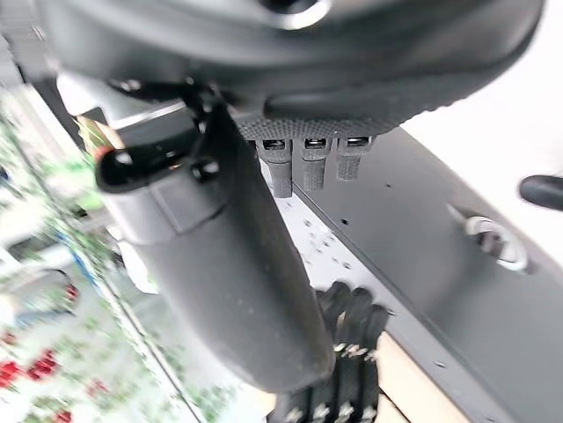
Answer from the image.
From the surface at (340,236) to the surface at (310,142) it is 24 cm.
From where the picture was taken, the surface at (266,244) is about 6 cm away.
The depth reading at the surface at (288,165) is 16 cm.
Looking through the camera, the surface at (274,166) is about 16 cm away.
